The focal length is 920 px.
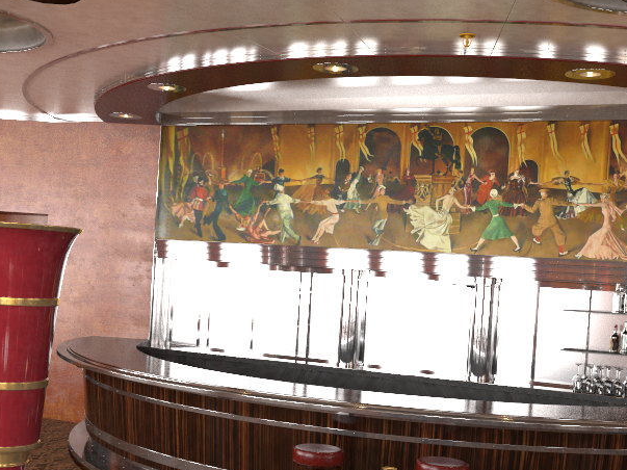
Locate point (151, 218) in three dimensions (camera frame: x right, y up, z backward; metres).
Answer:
(-1.89, 0.19, -10.70)

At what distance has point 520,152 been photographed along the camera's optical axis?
9191 millimetres

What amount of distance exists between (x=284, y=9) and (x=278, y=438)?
3.07 m

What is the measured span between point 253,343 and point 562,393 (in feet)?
11.5

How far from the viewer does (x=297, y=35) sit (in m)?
6.61

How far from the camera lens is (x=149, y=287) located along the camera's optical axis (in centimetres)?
1067

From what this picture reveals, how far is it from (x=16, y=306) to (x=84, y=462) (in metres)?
6.27

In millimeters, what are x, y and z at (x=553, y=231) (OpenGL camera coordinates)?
(2316, 30, -9019)

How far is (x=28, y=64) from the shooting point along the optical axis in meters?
8.09

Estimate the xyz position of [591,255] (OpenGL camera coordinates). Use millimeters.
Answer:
(2633, -198, -8873)

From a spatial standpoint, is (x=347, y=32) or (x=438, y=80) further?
(x=438, y=80)

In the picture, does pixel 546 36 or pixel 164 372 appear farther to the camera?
pixel 164 372

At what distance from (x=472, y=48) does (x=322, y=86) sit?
2873 millimetres

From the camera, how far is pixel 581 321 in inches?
357

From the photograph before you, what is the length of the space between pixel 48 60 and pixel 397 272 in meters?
4.14

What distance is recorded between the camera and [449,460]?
6.09 metres

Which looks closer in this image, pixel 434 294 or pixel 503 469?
pixel 503 469

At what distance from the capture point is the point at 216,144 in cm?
1051

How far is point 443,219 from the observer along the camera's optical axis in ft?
31.0

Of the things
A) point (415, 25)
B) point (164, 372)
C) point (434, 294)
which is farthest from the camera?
point (434, 294)

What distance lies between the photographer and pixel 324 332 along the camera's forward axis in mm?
10084

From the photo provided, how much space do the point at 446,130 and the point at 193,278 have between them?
3.40 metres

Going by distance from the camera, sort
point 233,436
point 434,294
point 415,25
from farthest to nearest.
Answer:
point 434,294 > point 233,436 > point 415,25
